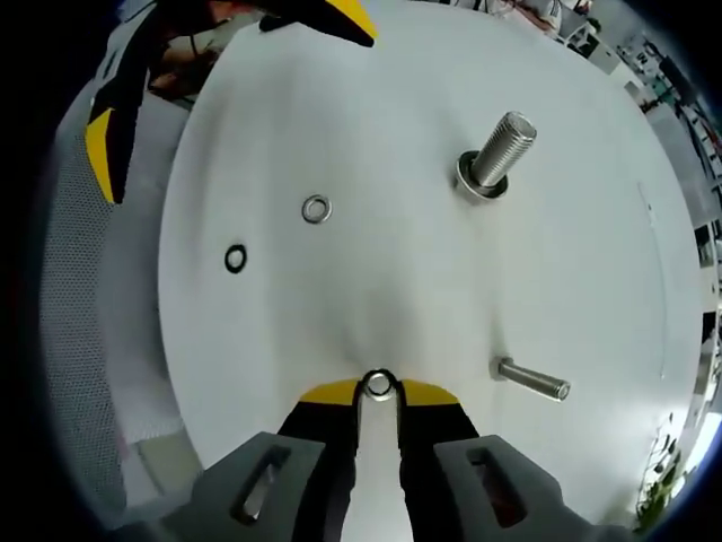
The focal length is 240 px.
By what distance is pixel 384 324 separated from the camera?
0.131m

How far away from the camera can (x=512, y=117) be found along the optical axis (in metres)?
0.078

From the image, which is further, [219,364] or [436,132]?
[436,132]

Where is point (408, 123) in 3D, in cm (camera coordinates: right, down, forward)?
(2.9, -11.3, 15.0)

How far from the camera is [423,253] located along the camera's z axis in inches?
5.37

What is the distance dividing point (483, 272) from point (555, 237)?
2.90 inches

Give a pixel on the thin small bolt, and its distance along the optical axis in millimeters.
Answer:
(533,378), 88 millimeters

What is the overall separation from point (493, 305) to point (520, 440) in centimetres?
10.8

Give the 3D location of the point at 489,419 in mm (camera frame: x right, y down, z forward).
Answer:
(77, 93, 121)

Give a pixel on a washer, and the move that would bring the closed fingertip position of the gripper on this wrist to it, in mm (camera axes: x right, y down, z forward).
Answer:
(380, 385), offset (2, -1, -2)

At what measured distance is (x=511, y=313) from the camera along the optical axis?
0.427 ft

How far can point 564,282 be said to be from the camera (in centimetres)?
13.2

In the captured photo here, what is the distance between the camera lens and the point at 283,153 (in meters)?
0.148

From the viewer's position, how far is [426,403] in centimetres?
7.9

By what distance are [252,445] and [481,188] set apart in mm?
162

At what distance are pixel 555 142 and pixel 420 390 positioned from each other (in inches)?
9.60

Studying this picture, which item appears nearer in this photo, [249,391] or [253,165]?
[249,391]

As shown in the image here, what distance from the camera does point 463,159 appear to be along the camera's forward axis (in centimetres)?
12.8
